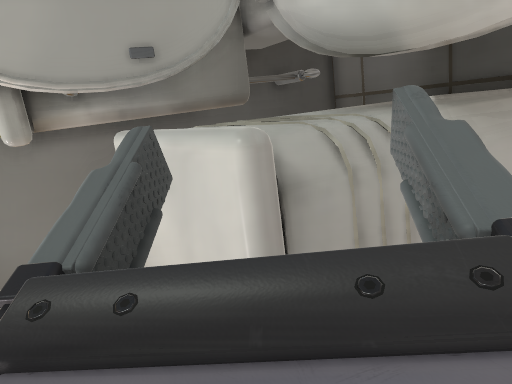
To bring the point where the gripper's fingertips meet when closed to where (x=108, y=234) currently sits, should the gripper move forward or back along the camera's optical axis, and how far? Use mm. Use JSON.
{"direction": "back", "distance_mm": 47}

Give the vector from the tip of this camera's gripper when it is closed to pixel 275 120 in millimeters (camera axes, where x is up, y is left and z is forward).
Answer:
(47, -13, 206)

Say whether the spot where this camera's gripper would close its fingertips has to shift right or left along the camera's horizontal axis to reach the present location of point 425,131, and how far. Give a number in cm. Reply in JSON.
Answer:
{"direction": "right", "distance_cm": 4.4}

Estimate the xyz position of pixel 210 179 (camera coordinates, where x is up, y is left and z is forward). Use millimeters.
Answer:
(8, 28, 229)

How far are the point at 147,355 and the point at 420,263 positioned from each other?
0.154 feet

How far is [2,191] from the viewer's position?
1.879 feet

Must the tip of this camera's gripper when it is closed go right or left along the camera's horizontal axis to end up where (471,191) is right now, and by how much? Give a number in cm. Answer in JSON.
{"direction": "right", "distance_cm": 4.4}

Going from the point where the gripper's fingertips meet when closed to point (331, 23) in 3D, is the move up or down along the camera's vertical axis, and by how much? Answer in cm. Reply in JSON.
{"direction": "up", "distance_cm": 15.1}

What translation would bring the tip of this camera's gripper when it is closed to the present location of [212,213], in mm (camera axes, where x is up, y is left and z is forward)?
(-37, 35, 88)

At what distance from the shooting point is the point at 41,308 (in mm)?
69

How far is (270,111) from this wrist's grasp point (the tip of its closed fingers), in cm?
69.0

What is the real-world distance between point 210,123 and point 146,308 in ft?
2.314

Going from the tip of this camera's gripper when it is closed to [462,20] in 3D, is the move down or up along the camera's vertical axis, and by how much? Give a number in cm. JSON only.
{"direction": "up", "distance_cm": 10.6}

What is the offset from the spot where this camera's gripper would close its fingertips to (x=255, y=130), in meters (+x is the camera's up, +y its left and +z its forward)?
(0.011, 0.007, 0.050)

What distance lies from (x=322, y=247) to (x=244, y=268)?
0.601 feet

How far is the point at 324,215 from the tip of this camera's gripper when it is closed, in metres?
0.104

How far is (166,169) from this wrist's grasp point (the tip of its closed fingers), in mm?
48

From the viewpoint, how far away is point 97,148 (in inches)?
25.15

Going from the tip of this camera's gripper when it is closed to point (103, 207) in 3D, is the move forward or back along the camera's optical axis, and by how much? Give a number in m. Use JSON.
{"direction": "back", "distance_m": 0.041}

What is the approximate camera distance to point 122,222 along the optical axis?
0.391 ft
